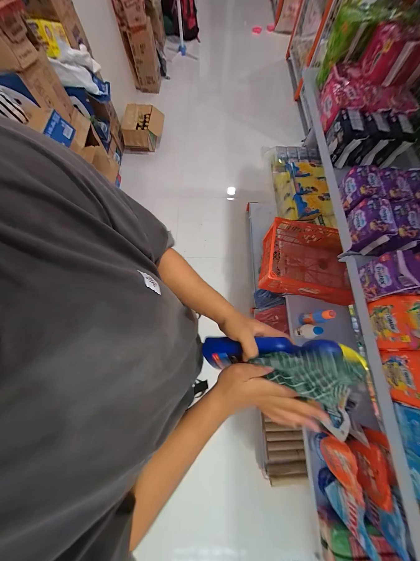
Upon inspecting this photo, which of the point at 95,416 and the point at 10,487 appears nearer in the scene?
the point at 10,487

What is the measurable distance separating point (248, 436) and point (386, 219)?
5.072 ft

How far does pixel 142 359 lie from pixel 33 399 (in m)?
0.087

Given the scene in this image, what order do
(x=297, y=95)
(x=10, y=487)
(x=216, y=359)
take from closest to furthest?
(x=10, y=487) → (x=216, y=359) → (x=297, y=95)

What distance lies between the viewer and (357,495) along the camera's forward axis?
1.720 feet

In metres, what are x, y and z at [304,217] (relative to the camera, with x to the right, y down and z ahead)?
(0.443, -0.295, 0.857)

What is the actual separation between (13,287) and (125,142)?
224.7 cm

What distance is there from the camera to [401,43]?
515 mm

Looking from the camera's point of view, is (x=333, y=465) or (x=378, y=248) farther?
(x=333, y=465)

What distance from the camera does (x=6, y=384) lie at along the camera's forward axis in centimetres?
12.0

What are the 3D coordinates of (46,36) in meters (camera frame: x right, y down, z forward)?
(-0.949, -1.413, 1.057)

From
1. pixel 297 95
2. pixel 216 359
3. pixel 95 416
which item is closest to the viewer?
pixel 95 416

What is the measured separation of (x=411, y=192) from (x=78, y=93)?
1.879m

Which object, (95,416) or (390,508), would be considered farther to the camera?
(390,508)

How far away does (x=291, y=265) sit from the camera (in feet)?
2.809

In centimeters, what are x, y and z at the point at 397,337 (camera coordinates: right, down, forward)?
(36.2, 11.0, 35.2)

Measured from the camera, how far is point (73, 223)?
155 millimetres

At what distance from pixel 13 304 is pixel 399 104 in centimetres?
99.3

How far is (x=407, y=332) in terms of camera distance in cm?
34.2

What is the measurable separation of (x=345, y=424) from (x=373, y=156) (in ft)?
2.652

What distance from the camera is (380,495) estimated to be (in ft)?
1.653

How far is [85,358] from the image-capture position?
16.1 cm

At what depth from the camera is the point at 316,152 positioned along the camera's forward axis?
1.040 metres
